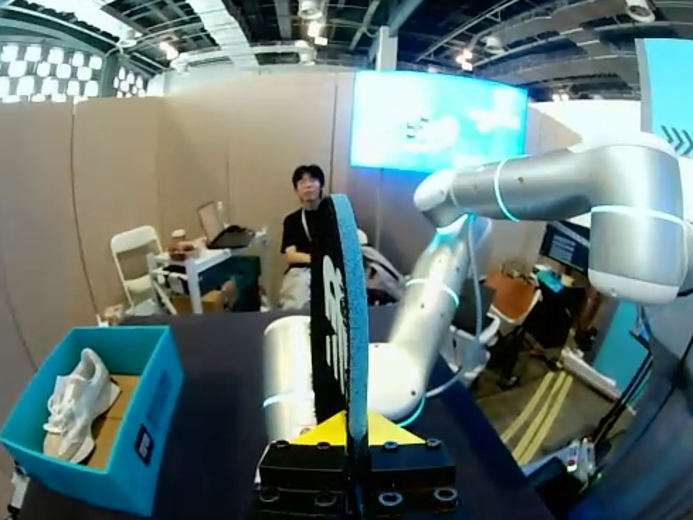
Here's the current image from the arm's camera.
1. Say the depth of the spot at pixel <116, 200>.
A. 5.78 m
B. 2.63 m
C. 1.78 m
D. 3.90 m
C.
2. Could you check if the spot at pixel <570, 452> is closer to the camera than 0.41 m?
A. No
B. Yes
A.
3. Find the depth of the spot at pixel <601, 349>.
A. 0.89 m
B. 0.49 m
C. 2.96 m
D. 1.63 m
D.
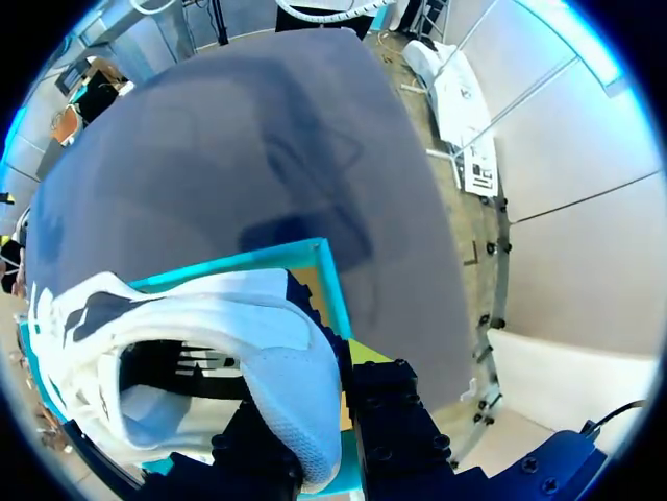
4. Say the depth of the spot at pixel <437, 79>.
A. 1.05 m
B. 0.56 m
A.
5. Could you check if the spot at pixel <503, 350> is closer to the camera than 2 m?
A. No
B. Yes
B.
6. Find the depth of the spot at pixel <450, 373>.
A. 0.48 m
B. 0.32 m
B.
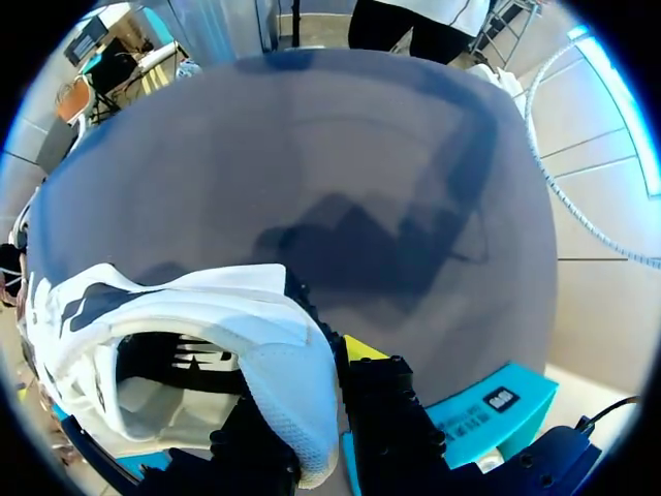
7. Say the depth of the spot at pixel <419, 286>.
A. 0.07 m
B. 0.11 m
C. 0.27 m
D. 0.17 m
C.
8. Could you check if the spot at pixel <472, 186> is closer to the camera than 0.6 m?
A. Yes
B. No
A.
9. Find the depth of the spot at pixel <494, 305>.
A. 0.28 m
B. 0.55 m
A.
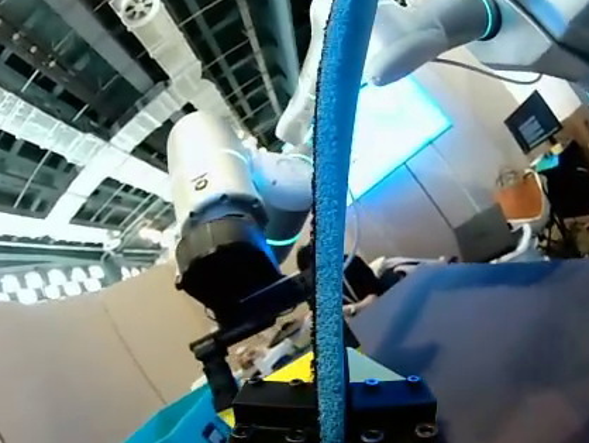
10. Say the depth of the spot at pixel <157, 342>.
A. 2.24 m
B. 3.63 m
A.
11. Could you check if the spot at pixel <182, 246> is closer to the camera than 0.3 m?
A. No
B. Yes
B.
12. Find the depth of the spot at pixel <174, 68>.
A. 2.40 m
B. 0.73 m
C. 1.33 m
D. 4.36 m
D.
